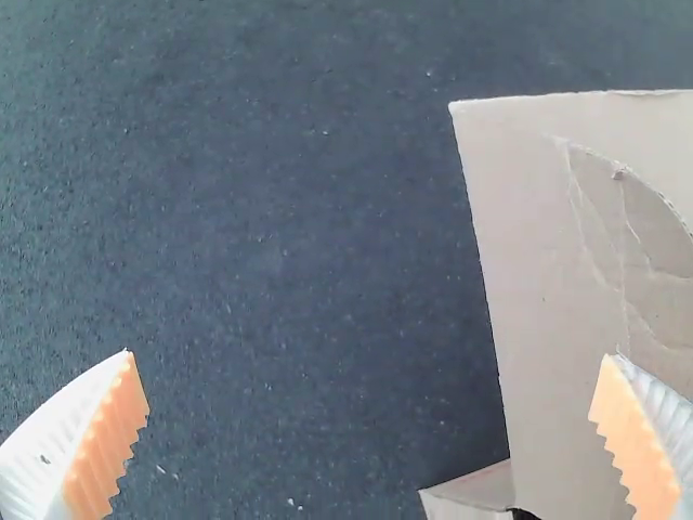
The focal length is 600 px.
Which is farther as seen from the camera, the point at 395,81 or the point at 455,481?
the point at 395,81

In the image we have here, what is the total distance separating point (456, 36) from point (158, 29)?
0.574ft

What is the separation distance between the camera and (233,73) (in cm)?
29.1

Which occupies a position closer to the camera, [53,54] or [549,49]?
[53,54]

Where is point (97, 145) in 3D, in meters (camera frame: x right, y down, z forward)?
(-0.137, -0.062, 0.263)

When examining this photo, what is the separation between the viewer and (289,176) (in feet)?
0.92

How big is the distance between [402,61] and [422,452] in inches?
8.14

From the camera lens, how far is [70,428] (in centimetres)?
9.7

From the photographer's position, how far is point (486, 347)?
0.28 m

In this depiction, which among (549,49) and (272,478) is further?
(549,49)

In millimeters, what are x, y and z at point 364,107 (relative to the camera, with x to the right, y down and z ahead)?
(-5, -85, 302)

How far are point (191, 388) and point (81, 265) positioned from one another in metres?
0.08

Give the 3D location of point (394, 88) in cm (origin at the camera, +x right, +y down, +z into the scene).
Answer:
(1.1, -9.8, 30.9)

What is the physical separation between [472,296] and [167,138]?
169 mm

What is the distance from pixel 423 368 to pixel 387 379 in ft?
0.06

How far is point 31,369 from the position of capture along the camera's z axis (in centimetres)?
22.7

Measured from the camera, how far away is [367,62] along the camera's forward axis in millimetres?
311

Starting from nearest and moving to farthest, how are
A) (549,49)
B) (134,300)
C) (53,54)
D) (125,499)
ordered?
(125,499) → (134,300) → (53,54) → (549,49)

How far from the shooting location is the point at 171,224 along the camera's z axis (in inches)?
10.31

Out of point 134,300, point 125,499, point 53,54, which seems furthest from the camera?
point 53,54

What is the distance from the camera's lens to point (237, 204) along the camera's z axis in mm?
272

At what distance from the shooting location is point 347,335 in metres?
0.27
